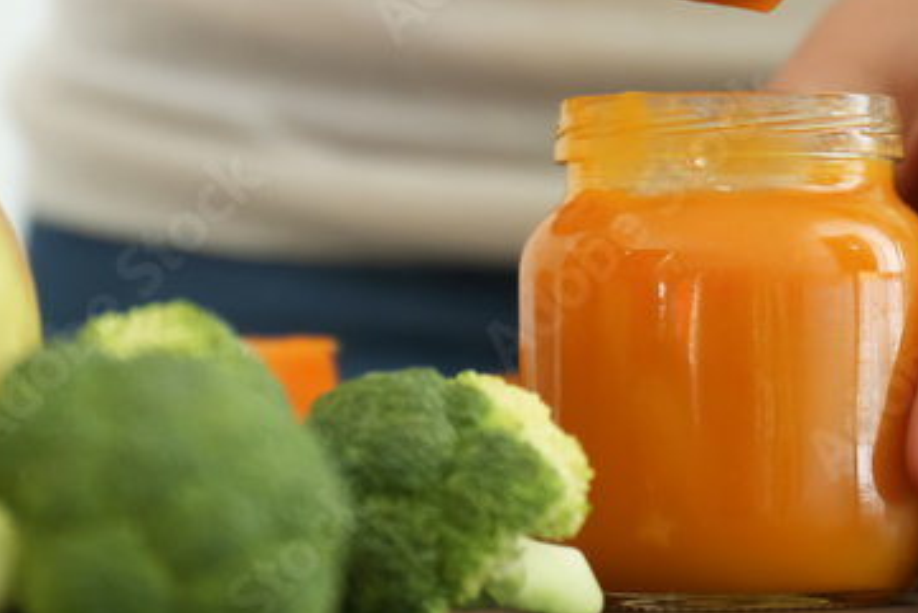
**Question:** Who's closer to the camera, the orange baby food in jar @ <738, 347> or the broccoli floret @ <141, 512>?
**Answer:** The broccoli floret sits closer.

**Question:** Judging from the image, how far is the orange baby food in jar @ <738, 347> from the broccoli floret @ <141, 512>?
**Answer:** 4.2 inches

